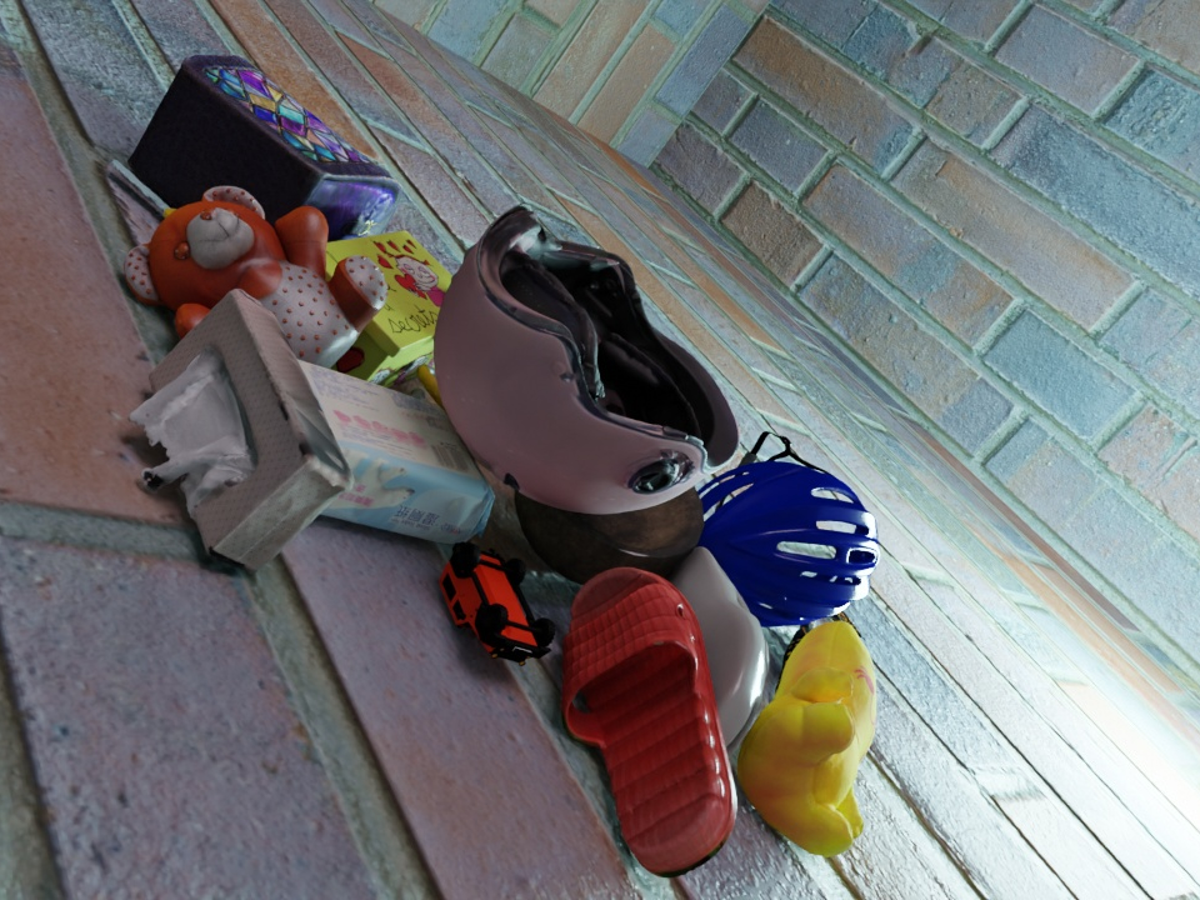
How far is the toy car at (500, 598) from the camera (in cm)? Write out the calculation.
Edge pixels: (461, 542), (521, 664)
Actual span ≈ 9.2 cm
Span in the image = sqrt((521 - 461)^2 + (664 - 542)^2) = 136 px
Focal length ≈ 1150 px
Depth = focal length * actual span / span in the image = 1150 * 9.2 / 136 = 77.8 cm
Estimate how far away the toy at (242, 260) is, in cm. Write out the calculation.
Edge pixels: (130, 249), (385, 304)
Actual span ≈ 20.0 cm
Span in the image = sqrt((385 - 130)^2 + (304 - 249)^2) = 261 px
Depth = focal length * actual span / span in the image = 1150 * 20.0 / 261 = 88.1 cm
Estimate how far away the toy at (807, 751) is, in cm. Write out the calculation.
Edge pixels: (838, 618), (811, 854)
Actual span ≈ 18.2 cm
Span in the image = sqrt((838 - 811)^2 + (854 - 618)^2) = 238 px
Depth = focal length * actual span / span in the image = 1150 * 18.2 / 238 = 87.9 cm
